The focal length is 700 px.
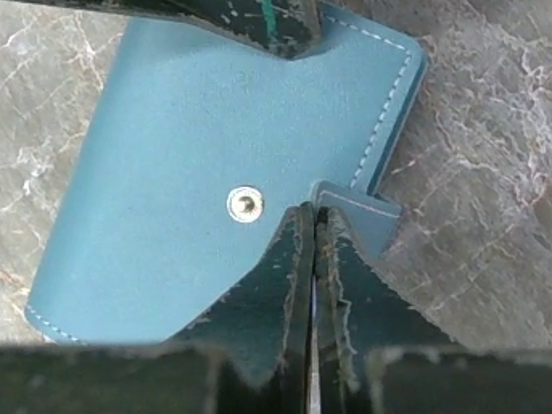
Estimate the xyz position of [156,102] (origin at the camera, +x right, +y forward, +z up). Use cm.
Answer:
(-2.9, 17.1, 2.6)

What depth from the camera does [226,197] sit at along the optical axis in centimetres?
17.1

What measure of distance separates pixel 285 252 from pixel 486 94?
10.1 cm

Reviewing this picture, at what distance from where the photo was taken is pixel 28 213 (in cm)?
20.8

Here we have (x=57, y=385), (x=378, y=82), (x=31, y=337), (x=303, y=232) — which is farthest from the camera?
(x=31, y=337)

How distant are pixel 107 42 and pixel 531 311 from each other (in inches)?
5.64

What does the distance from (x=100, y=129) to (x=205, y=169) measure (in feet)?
0.096

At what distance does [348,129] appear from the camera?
0.164m

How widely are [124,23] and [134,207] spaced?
0.055m

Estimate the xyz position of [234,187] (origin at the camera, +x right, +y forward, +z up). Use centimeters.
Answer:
(-1.0, 17.0, 0.5)

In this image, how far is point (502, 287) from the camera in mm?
199

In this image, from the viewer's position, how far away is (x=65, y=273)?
18.0 centimetres

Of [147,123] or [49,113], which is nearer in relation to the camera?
[147,123]

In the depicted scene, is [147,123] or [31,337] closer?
[147,123]

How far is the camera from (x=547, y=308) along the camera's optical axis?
19.9cm

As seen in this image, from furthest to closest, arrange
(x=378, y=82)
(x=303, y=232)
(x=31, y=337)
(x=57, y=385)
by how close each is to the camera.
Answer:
(x=31, y=337) → (x=378, y=82) → (x=303, y=232) → (x=57, y=385)

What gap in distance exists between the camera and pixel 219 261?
0.173 metres

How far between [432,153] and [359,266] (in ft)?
0.312

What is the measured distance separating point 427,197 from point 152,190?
7.6cm

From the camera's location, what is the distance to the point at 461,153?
19.2 cm

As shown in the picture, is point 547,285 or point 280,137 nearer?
point 280,137

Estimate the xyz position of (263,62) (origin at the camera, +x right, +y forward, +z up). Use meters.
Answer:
(-0.003, 0.165, 0.035)

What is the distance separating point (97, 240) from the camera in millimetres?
178
